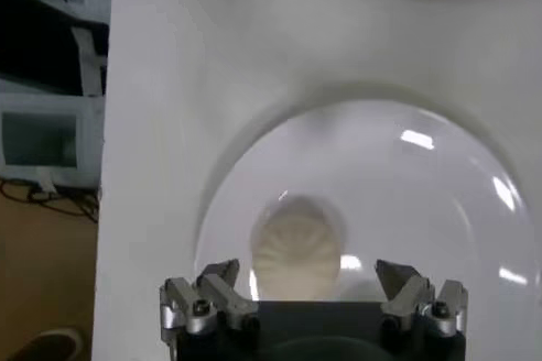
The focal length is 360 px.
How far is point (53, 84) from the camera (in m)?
0.767
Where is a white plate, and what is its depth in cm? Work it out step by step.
Position in the image: (415, 185)
Edges: (235, 165), (536, 279)
Apparent size = sqrt((536 - 235)**2 + (279 - 165)**2) = 322 px
Physical size ~ 30.0 cm
Distance from the camera = focal length * physical size / apparent size = 360 * 30.0 / 322 = 33.5 cm
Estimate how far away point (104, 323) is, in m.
0.336
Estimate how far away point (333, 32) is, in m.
0.345
